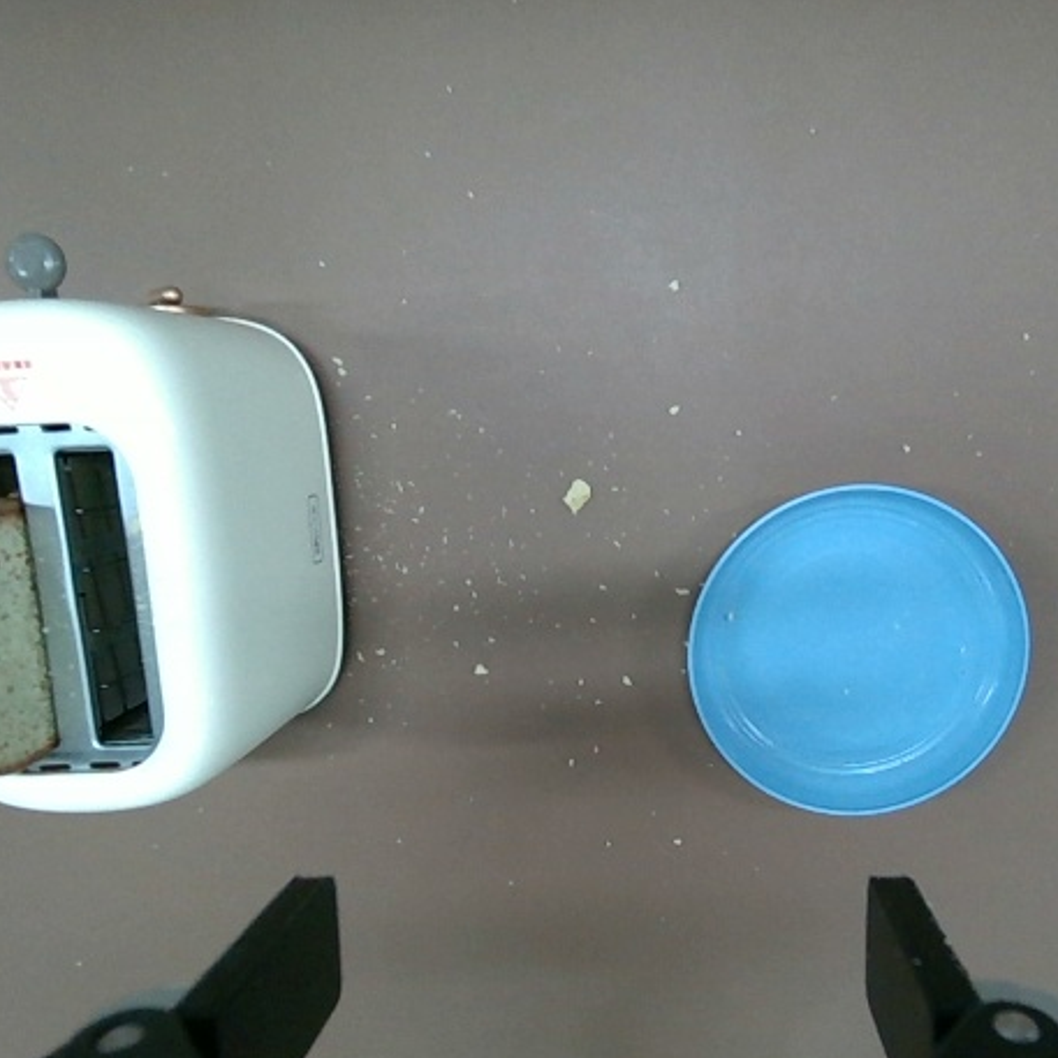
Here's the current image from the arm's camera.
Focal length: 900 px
Hey, which is nearer the camera, the blue plate or the white toaster?
white toaster
will need to grip the blue plate, how wide is it
(Unit: cm)
19.9
